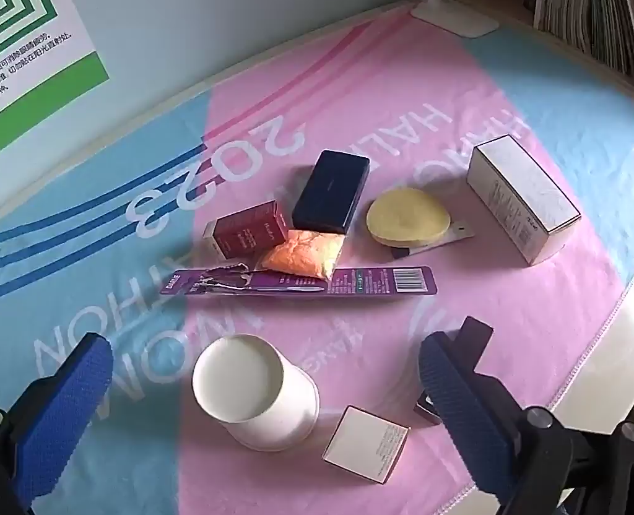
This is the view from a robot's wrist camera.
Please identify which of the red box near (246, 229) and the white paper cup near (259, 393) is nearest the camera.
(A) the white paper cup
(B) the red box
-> A
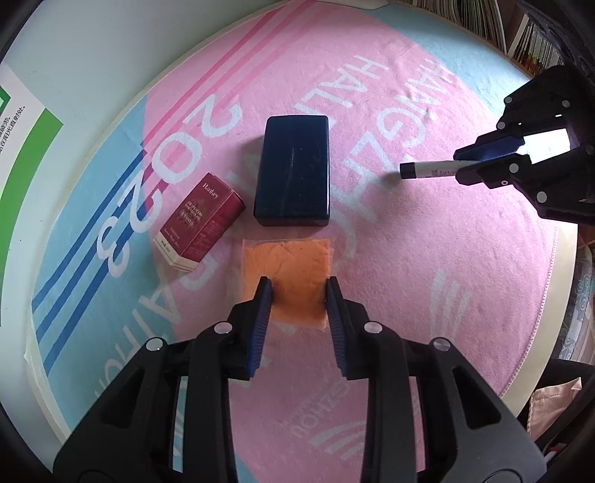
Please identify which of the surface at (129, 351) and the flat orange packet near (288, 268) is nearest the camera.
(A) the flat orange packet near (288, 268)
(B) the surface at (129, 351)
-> A
